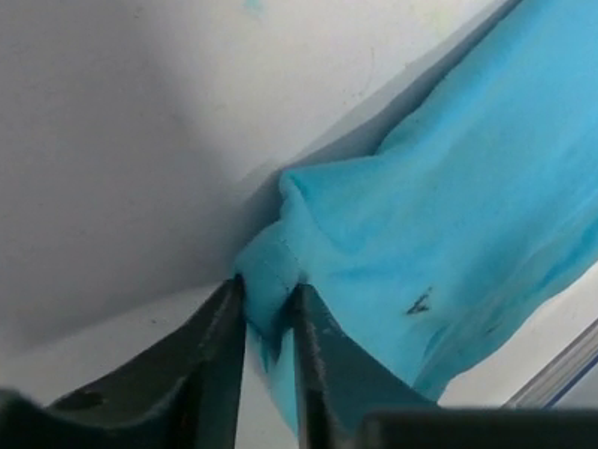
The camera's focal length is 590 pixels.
closer one? the surface at (x=207, y=415) / the surface at (x=94, y=282) Answer: the surface at (x=207, y=415)
Please compute the straight-line distance between the surface at (x=331, y=295) and the surface at (x=195, y=5). Answer: 9.3 centimeters
Estimate how far from the lens the surface at (x=117, y=331) is. Answer: 14.2 centimeters
please estimate depth for the surface at (x=344, y=341) Answer: 10.2 centimeters
What's the camera's distance to the surface at (x=331, y=295)? Answer: 17.2 centimeters
What's the 3D distance the surface at (x=94, y=282) to the surface at (x=207, y=415)? Answer: 5.9 centimeters
Where along the depth axis is the surface at (x=195, y=5), counting from the camera? Answer: 10.7 centimeters
Based on this photo, what's the distance between the surface at (x=117, y=331) and the surface at (x=346, y=141)? Answer: 7.5 centimeters
